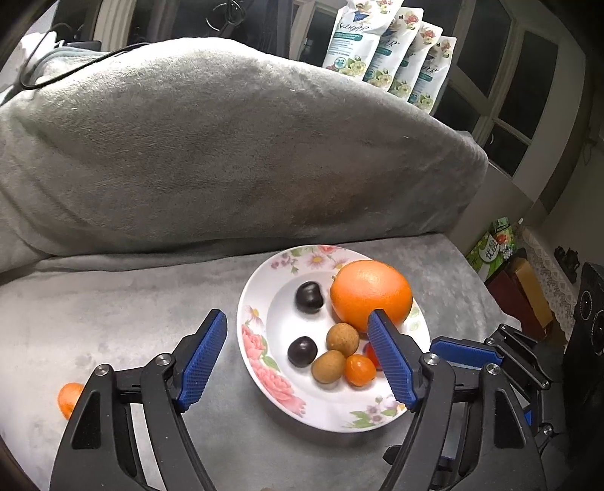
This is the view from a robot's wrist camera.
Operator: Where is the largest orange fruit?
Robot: On the floral plate
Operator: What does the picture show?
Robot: Two black gripper arms with blue pads reach toward a floral plate of assorted fruit on a grey sofa.
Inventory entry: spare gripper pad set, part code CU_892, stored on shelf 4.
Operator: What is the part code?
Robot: The part code is CU_892.
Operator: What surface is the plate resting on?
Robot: A grey fabric sofa seat
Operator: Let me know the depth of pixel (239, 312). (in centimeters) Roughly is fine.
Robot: ~16 cm
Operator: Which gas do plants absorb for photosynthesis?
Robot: Plants absorb carbon dioxide for photosynthesis.
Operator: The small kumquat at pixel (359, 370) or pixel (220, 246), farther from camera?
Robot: Pixel (220, 246)
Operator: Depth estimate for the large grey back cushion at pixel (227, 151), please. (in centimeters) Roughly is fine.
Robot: ~15 cm
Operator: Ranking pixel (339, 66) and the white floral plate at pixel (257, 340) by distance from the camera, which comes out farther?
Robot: Pixel (339, 66)
